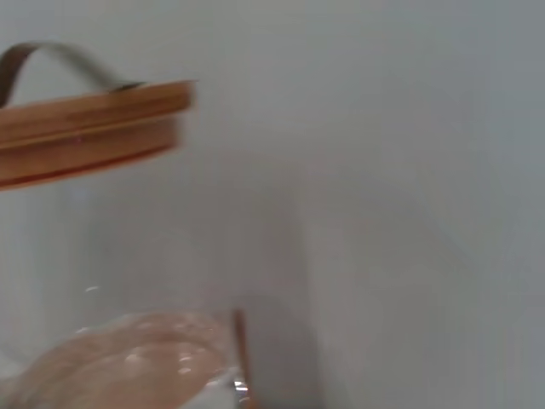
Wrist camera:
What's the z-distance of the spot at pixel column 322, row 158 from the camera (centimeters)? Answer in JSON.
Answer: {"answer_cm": 37.5}
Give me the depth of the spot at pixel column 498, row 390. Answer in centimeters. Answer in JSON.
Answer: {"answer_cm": 37.7}
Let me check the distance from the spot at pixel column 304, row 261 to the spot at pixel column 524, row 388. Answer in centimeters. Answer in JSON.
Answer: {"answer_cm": 18.0}
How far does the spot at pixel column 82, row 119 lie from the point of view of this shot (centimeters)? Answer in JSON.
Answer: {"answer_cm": 23.1}
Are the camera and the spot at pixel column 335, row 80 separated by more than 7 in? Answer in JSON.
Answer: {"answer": true}
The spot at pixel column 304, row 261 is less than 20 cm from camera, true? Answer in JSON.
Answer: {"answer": false}
